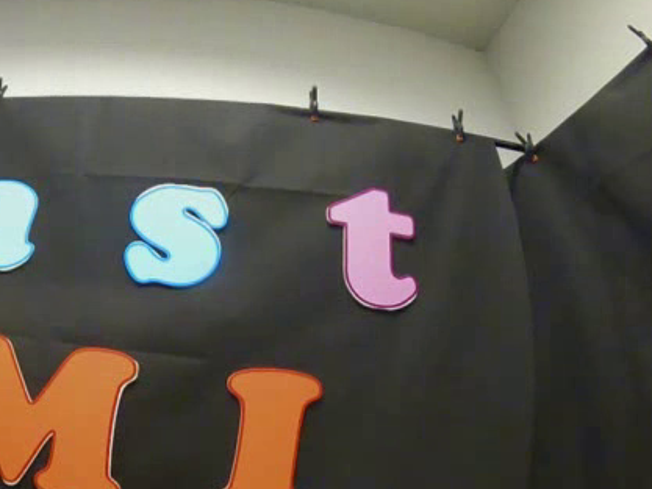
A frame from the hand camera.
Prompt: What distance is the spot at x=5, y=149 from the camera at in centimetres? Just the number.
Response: 85.9

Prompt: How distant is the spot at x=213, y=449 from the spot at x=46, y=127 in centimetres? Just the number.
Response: 76.0

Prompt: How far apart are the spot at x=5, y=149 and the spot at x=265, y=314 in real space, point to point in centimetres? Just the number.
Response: 62.6

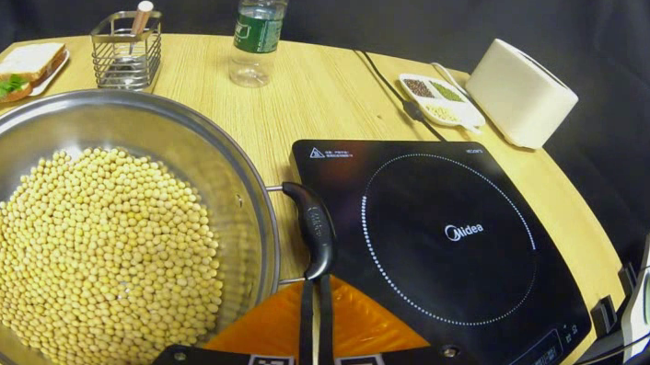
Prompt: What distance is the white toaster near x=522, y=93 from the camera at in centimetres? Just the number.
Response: 42.1

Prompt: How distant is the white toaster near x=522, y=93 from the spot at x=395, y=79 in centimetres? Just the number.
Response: 25.0

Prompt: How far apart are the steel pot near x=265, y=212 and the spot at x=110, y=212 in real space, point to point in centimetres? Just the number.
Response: 12.9

